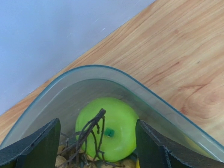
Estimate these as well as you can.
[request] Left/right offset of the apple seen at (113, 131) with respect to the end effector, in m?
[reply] right by 0.017 m
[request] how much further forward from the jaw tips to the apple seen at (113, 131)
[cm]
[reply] 2.9 cm
